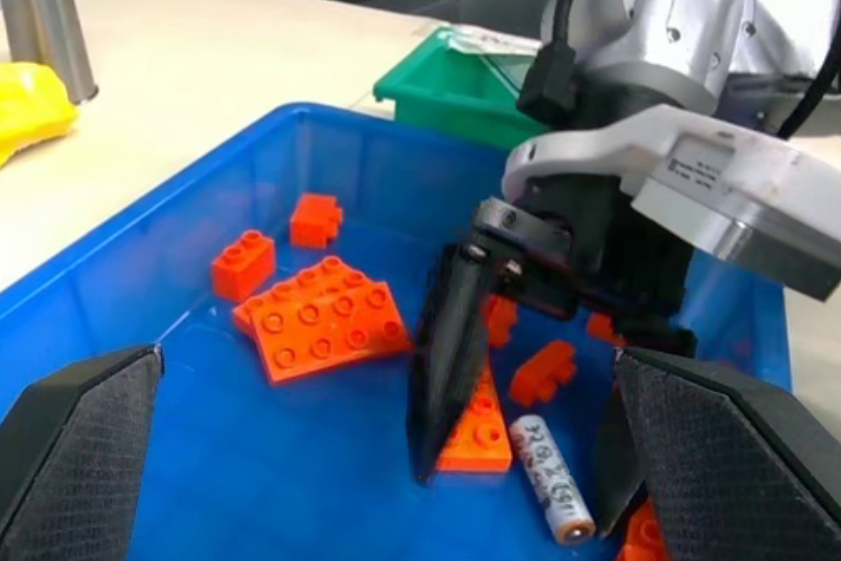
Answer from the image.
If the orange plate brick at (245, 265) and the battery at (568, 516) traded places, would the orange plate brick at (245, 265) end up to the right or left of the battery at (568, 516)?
right
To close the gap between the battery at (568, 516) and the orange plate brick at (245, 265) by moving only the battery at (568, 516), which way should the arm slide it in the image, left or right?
left
